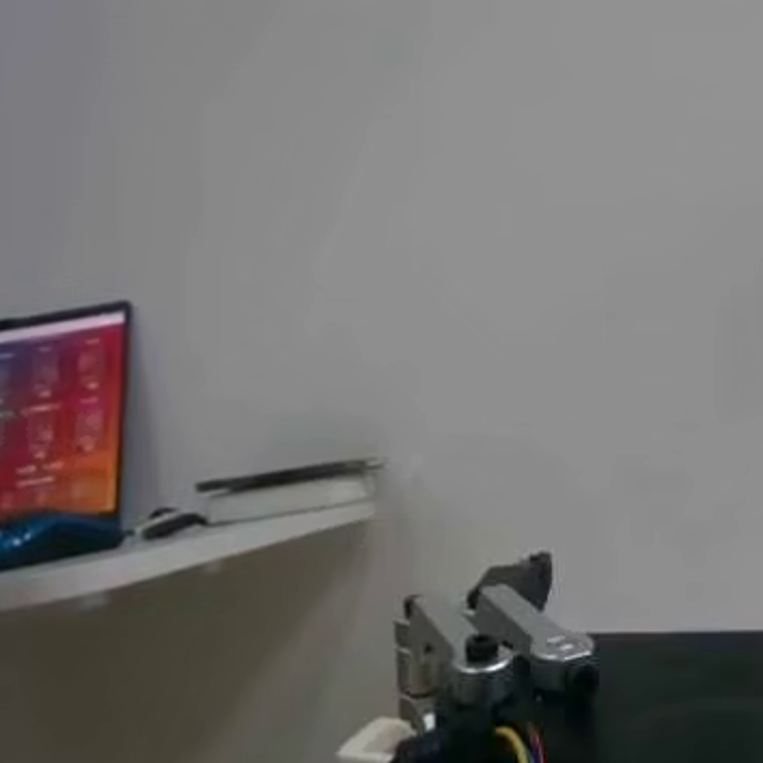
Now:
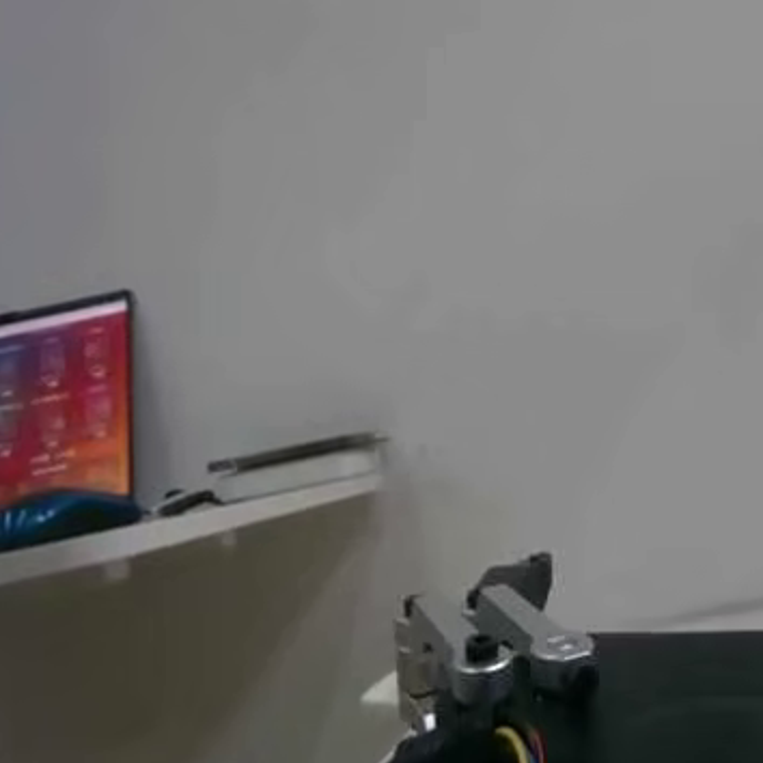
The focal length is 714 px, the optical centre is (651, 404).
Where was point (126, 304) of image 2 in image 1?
[123, 316]
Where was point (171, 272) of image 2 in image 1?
[171, 285]
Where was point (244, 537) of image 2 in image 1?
[231, 566]
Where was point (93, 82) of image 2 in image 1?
[104, 92]
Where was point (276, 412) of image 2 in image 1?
[271, 432]
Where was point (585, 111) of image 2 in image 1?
[598, 140]
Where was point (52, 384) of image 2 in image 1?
[44, 394]
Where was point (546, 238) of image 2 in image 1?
[553, 267]
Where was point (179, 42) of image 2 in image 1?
[193, 54]
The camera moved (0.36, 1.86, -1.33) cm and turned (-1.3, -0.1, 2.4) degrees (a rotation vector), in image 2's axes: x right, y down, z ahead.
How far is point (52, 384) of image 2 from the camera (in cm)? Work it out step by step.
In image 1: (44, 394)
Lens distortion: too large to triangulate
Depth by eye ≈ 70.7 cm
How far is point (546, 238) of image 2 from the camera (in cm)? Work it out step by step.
In image 1: (553, 267)
Lens distortion: small
Without the rotation = (553, 267) rotated by (1.3, 0.1, -2.4) degrees = (548, 254)
Shift in y = 254 − 238 = 16 px
Pixels from centre = 254 − 404 = -150 px
Depth = (focal length × move down − pixels from centre × move ahead) ÷ shift = (714 × 1.86 − (-150) × (-1.33)) ÷ 16 = (1328.04 − 199.5) ÷ 16 = 1128.54 ÷ 16 = 70.5 cm
